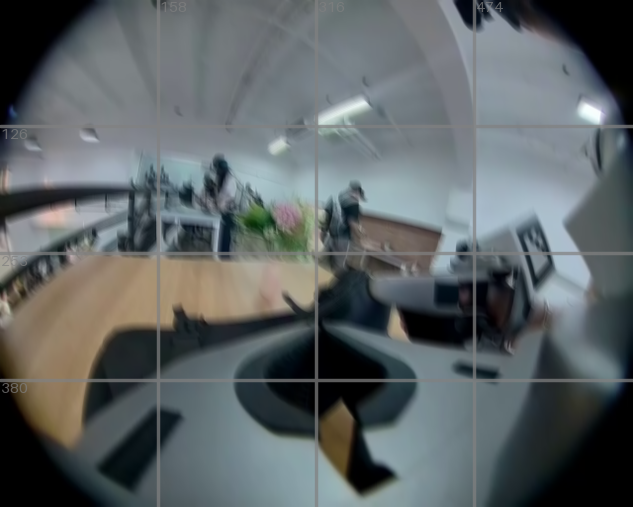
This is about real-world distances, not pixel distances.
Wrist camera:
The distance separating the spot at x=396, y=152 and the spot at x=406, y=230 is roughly 1.74 m.
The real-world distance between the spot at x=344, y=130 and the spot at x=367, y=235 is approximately 2.21 m.
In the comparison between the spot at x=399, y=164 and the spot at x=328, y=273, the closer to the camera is the spot at x=328, y=273.
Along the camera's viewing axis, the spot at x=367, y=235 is 3.31 m out.
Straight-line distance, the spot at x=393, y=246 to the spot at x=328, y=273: 2.58 m.
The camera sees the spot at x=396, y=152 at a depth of 2.67 m.
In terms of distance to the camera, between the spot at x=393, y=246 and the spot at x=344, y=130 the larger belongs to the spot at x=393, y=246.
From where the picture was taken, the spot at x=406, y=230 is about 2.68 m away.
